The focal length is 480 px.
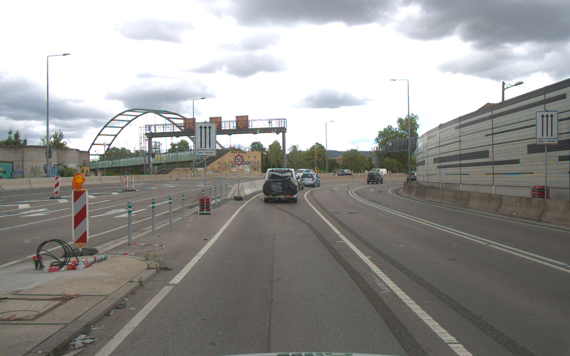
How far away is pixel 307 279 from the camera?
740 centimetres

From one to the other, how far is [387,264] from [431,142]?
104ft

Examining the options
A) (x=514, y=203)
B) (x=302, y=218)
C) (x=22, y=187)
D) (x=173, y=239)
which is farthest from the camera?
(x=22, y=187)

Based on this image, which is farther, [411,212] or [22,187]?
[22,187]

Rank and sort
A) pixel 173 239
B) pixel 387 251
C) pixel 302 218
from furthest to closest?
pixel 302 218
pixel 173 239
pixel 387 251

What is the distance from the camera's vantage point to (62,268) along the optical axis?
25.4 feet

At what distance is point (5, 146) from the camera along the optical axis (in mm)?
49772

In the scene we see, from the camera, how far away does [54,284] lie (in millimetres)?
6589

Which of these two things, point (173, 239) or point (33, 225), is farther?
point (33, 225)

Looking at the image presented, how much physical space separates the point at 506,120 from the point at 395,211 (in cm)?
725

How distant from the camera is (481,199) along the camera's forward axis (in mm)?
23516

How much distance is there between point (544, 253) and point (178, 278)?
7705 mm

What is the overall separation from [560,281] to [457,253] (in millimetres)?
2901

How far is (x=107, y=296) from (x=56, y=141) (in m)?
53.1

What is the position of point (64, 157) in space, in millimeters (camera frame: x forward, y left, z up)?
(52842, 24857, 1909)

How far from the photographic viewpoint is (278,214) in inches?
771

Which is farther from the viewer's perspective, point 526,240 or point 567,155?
point 567,155

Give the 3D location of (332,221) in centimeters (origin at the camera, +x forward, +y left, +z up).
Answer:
(1684, -151, -157)

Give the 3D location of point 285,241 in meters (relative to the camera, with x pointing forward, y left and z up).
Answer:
(11.74, 0.10, -1.55)

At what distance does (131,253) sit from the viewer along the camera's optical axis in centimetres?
979

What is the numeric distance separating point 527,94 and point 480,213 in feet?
18.1

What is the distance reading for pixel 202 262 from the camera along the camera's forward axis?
860cm

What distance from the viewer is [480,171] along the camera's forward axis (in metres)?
27.1
